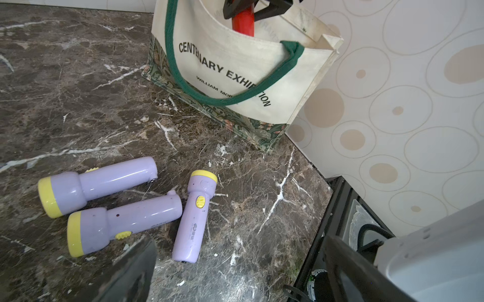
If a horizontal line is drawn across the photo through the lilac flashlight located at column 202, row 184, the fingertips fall below it.
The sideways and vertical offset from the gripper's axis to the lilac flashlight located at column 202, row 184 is 5.8 cm to the left and 7.4 cm down.
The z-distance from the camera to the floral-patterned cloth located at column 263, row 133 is 39.2 cm.
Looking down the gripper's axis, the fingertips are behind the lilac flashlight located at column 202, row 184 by 15.1 cm.
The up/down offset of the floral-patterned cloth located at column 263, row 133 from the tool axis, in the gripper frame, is 5.6 cm down.
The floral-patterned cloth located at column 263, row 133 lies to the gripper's right.
